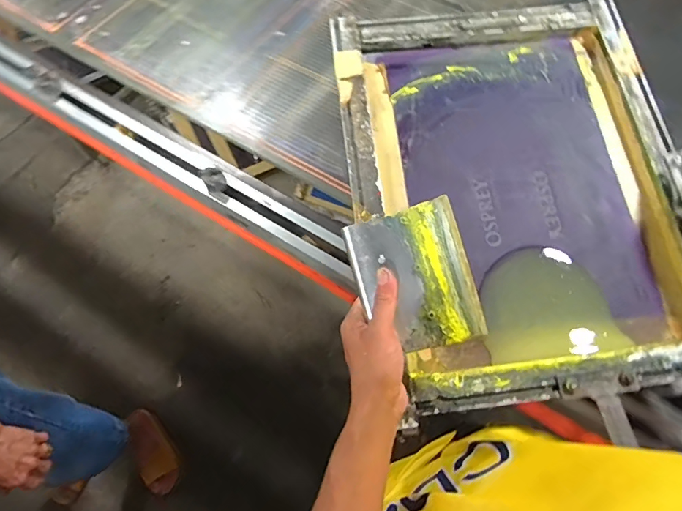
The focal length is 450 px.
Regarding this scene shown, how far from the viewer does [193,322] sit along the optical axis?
1.54 metres

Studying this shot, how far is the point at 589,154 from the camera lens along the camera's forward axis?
22.44 inches

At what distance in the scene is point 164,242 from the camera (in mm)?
1667

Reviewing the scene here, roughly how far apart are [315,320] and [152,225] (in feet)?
2.35

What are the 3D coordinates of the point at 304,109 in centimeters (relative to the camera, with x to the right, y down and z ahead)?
(-6.8, -28.0, 84.1)

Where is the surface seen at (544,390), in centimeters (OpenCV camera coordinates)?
(21.8, 14.4, 47.7)

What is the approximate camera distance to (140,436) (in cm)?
140.5

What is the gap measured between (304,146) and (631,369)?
60.1cm

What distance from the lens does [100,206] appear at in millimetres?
1726

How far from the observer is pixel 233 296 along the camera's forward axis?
1.59m

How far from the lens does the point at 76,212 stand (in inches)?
67.49

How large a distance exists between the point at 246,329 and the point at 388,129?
108.0 cm

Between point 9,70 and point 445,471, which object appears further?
point 9,70

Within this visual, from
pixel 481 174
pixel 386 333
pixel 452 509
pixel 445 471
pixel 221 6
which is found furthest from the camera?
pixel 221 6

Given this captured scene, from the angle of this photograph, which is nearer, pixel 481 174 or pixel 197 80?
pixel 481 174

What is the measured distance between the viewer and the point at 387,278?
0.42 meters

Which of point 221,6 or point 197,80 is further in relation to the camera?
point 221,6

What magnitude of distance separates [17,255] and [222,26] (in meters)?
1.23

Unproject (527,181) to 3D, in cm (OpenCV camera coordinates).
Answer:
(24.7, -9.8, 57.3)

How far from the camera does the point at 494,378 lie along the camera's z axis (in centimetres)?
48.1

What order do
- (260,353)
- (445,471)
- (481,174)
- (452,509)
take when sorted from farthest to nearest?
(260,353), (481,174), (445,471), (452,509)

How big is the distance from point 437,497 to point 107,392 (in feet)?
4.45

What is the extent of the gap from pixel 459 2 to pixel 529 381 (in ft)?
2.69
